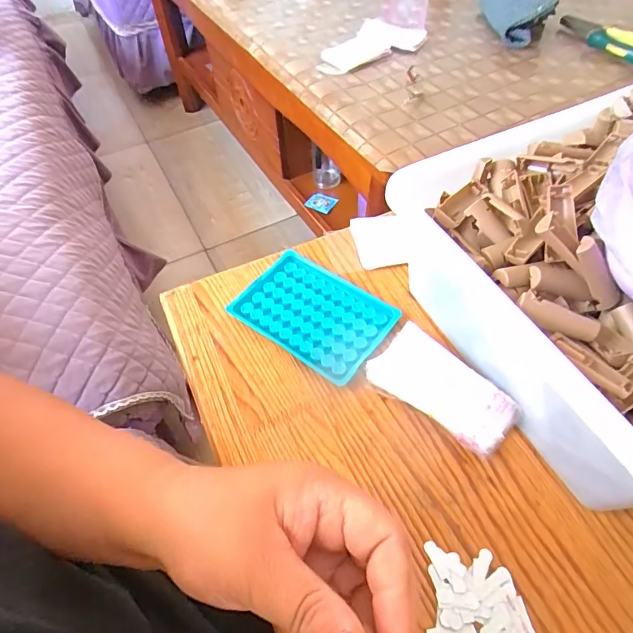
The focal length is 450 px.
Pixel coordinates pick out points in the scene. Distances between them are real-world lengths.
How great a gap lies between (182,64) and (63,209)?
3.265 feet

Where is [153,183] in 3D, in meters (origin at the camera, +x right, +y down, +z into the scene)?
(-0.519, -0.425, 1.423)

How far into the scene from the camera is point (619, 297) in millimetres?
290

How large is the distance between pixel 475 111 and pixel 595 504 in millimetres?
567

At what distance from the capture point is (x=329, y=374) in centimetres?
36.9

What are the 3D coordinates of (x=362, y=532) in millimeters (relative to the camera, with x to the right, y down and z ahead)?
(19, 91, 187)

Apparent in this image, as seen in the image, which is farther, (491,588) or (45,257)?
(45,257)

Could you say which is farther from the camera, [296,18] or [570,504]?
[296,18]

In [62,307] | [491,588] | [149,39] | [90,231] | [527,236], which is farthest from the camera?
[149,39]

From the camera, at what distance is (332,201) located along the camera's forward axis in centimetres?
102.5

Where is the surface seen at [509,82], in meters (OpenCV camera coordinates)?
(0.306, -0.371, 0.708)

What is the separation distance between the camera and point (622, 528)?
30.4cm

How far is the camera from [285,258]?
1.464 ft

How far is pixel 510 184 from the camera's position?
1.147 feet

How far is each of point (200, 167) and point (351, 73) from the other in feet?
2.787

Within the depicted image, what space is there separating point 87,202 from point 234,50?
0.483 m

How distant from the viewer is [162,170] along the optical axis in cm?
146.5

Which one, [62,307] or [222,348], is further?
[62,307]

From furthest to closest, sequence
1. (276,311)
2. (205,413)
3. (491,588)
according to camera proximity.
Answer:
(276,311) → (205,413) → (491,588)

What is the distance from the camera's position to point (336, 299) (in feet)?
1.372

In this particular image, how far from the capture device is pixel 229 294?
0.425 m

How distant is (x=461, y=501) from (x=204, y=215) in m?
1.209

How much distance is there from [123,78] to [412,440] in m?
1.932
